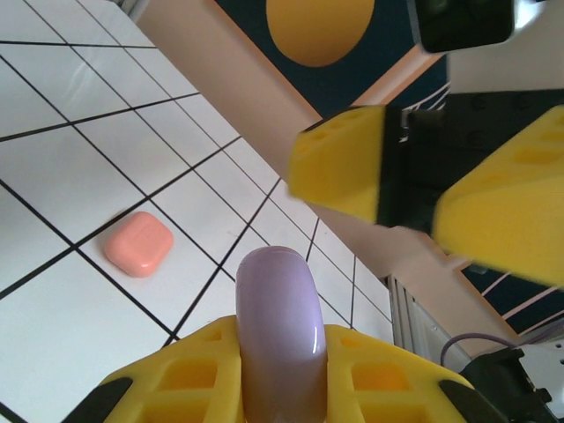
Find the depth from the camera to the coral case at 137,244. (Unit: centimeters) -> Around 27.7 cm
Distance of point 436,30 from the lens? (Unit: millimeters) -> Around 149 mm
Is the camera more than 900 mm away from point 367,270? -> No
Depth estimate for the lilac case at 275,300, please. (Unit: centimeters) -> Around 7.5 cm
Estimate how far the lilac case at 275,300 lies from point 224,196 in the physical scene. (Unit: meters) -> Around 0.383 m
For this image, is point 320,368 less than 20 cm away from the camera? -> Yes
